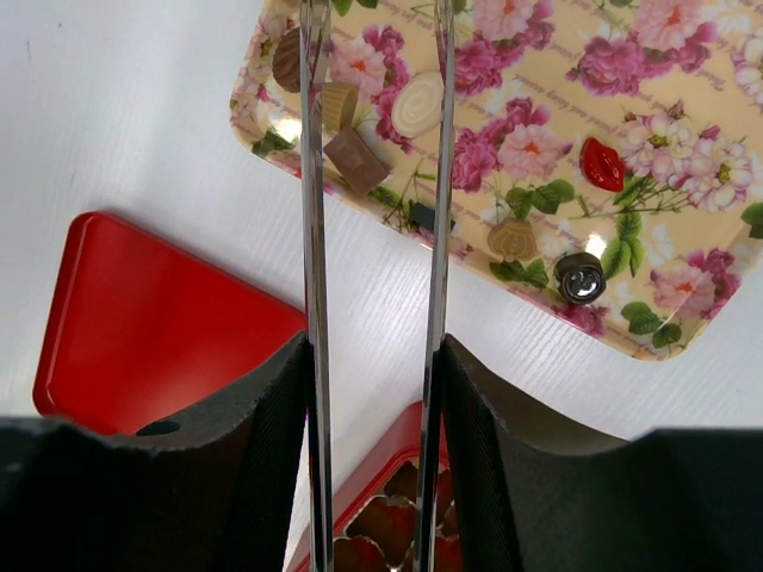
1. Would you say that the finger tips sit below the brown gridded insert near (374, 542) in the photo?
no
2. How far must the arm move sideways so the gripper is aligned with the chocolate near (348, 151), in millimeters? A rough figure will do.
left by 17 millimetres
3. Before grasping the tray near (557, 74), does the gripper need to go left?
no
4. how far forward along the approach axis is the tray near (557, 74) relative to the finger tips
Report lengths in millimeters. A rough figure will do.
160 millimetres
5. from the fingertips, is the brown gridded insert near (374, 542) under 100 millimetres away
no
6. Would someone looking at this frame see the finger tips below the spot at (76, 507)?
no
